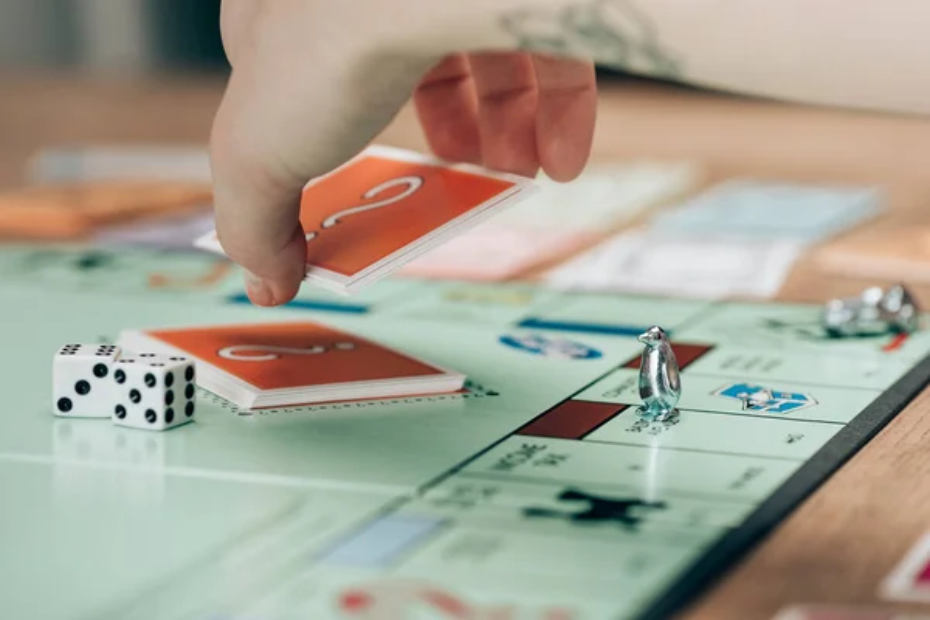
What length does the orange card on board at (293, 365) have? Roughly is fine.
3 inches
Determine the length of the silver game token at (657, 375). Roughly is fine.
1 inch
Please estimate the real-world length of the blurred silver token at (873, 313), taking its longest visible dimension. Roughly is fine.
1 inch
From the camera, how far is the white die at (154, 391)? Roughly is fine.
25 inches
